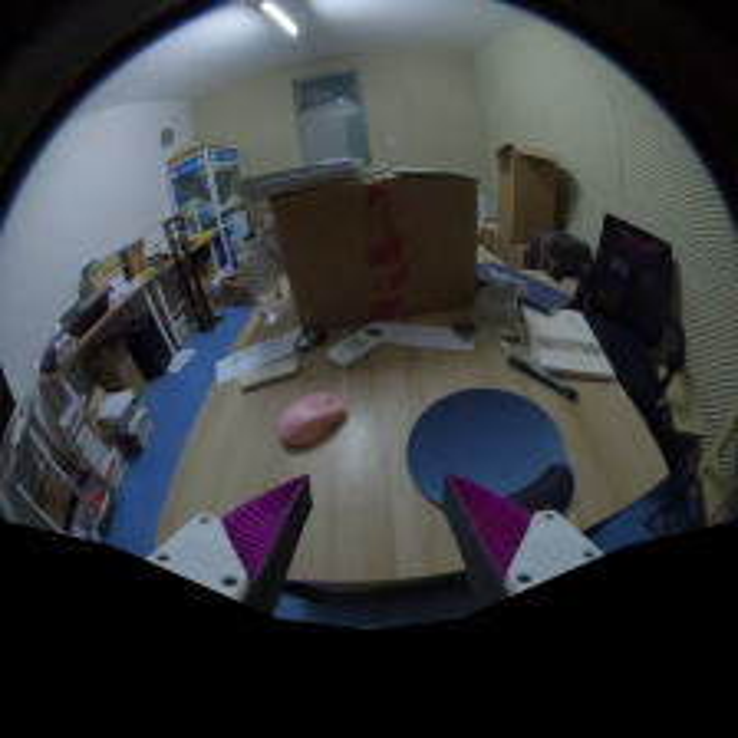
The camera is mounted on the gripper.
Tell me how far into the scene the surface at (202,334) sits, measured from the camera. Reply in plain English.
From where the picture was taken, the surface at (202,334) is about 2294 mm away.
Is the surface at (443,535) nearer the camera than the surface at (281,225), or is it the reverse? Reply in plain English.
Between the surface at (443,535) and the surface at (281,225), the lens is nearest to the surface at (443,535).
Which has the lower depth value, the surface at (393,133) or the dark blue round mouse mat? Reply in plain English.
In the comparison between the surface at (393,133) and the dark blue round mouse mat, the closer to the camera is the dark blue round mouse mat.
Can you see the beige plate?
no
Locate a pink mouse with one point.
(314,420)
